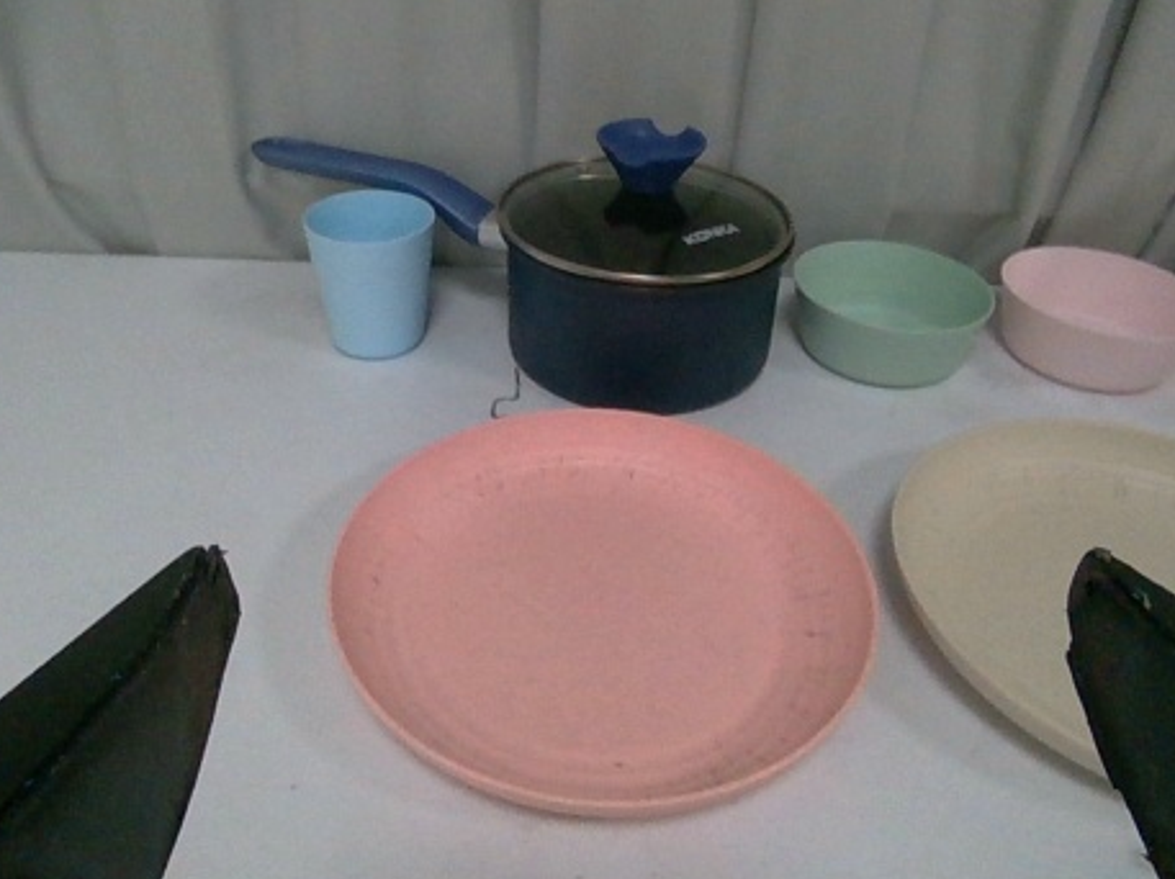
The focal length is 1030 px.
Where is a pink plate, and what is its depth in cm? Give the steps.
Location: (602, 610)
Edge pixels: (332, 612), (875, 612)
Span in pixels = 875 - 332 = 543 px
Physical span: about 22.1 cm
Distance = focal length * physical span / span in pixels = 1030 * 22.1 / 543 = 41.9 cm
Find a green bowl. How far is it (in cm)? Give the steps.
Location: (911, 337)
Edge pixels: (795, 313), (991, 313)
Span in pixels = 991 - 795 = 196 px
Physical span: about 11.3 cm
Distance = focal length * physical span / span in pixels = 1030 * 11.3 / 196 = 59.4 cm
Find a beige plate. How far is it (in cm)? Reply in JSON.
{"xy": [996, 517], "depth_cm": 49.7}
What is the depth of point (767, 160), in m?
0.66
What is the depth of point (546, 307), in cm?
56.3
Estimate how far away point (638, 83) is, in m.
0.63
